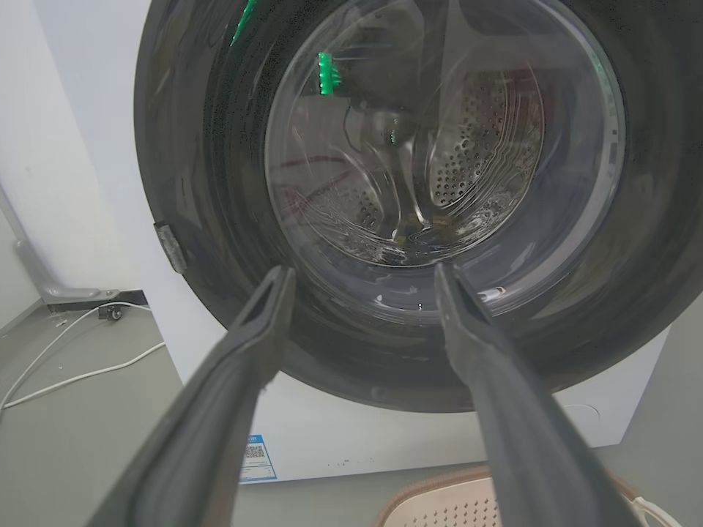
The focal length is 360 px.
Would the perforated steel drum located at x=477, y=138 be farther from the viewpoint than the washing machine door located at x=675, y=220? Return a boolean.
True
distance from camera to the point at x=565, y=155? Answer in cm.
34.3 centimetres.
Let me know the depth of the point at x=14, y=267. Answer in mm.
999 millimetres.
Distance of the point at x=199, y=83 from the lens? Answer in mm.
266 millimetres.
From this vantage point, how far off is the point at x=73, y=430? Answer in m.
0.748 metres.
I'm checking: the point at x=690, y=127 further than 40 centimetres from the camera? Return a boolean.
False
